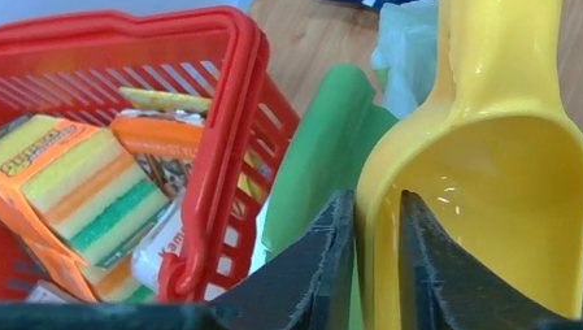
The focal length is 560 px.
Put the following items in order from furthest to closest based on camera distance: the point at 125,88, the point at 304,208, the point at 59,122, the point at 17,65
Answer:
1. the point at 59,122
2. the point at 17,65
3. the point at 125,88
4. the point at 304,208

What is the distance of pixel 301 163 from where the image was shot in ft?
0.614

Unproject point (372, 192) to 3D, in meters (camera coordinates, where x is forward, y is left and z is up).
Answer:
(0.131, -0.019, -0.007)

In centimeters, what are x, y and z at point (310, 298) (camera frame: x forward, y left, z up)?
(8.2, -0.3, -1.9)

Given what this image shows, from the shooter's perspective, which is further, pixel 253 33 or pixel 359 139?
pixel 253 33

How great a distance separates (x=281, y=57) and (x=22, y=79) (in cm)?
25.5

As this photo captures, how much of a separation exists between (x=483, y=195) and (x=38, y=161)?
1.158 ft

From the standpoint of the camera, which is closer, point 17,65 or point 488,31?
point 488,31

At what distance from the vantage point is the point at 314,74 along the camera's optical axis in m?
0.582

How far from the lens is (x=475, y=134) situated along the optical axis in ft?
0.421

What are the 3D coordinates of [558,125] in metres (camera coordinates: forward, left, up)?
(0.114, -0.058, 0.008)

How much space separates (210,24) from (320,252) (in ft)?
0.784

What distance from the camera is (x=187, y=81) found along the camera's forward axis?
380mm

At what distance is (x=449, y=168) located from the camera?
0.141 meters

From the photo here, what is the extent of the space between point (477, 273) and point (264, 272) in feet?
0.114

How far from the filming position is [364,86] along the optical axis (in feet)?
0.689

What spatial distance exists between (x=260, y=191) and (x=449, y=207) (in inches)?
7.84

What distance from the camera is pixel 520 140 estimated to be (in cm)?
12.5

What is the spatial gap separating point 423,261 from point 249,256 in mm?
239

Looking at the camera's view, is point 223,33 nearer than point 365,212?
No

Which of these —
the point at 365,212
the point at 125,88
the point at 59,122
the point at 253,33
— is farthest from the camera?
the point at 59,122

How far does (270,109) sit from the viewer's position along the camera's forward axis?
34.7cm

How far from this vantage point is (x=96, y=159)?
0.424 m
